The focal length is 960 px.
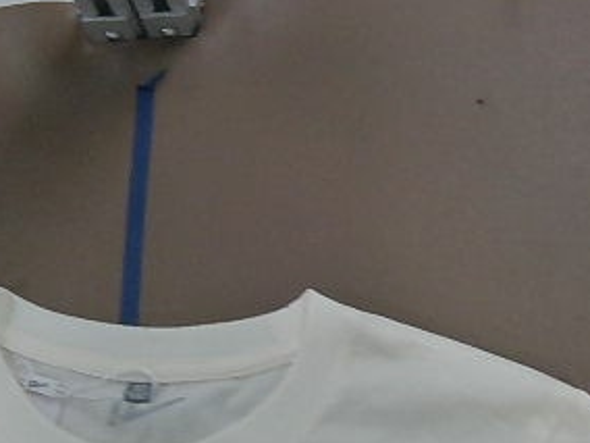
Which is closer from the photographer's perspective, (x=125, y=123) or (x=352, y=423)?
(x=352, y=423)

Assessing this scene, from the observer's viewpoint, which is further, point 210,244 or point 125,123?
point 125,123

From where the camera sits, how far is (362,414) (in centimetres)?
45.7

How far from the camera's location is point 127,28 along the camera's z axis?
0.540 metres

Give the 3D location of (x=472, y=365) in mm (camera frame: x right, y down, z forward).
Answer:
(85, 69, 459)

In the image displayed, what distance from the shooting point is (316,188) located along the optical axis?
1.665ft

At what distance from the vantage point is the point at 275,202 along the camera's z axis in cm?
50.7

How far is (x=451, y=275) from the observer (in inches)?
18.89

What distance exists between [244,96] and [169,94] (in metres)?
0.043

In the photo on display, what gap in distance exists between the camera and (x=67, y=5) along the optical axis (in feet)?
1.864

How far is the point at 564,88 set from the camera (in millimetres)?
513

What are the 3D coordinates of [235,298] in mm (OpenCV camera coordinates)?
(-30, 39, 489)

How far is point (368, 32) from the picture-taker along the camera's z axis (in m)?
0.541

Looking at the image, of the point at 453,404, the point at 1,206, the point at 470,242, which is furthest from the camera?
the point at 1,206

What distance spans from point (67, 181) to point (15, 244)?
0.044m

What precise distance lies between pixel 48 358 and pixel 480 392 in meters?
0.215

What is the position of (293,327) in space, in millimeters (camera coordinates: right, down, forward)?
(-1, 53, 478)

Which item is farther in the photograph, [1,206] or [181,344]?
[1,206]

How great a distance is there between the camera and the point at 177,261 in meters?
0.501

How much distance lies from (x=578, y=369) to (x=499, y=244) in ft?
0.237

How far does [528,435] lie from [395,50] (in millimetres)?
220

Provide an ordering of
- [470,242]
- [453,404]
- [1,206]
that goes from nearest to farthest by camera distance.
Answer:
[453,404] → [470,242] → [1,206]

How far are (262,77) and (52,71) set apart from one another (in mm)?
123
